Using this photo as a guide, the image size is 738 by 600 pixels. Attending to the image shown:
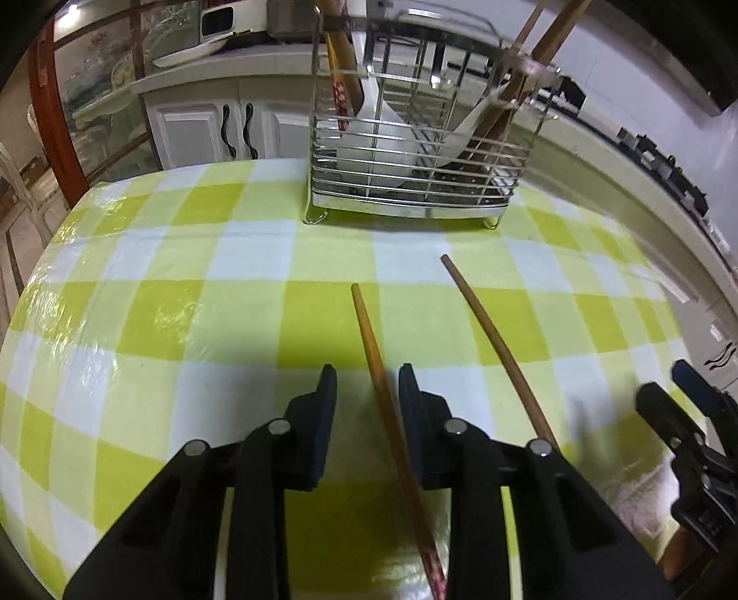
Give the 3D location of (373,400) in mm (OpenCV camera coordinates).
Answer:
(3, 48, 135)

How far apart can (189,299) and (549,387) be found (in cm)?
23.3

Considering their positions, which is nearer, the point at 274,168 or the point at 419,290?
the point at 419,290

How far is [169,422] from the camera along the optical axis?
112 millimetres

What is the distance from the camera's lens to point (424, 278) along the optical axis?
0.604 ft

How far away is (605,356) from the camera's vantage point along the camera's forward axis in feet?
0.541

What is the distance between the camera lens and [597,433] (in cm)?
12.9

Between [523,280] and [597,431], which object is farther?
[523,280]

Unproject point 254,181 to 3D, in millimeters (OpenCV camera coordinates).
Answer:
(-104, -112, 229)

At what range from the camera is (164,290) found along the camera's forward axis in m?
0.155

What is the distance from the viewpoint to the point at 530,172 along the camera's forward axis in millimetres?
345

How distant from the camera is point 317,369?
0.141 meters

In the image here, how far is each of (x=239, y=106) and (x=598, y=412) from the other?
2.212ft

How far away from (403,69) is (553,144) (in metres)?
0.225

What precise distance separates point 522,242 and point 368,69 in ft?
0.629

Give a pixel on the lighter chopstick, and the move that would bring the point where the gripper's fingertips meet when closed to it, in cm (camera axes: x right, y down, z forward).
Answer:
(374,351), offset (0.3, -0.9, 2.0)

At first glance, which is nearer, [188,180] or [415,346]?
[415,346]

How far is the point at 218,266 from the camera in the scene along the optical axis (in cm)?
17.1
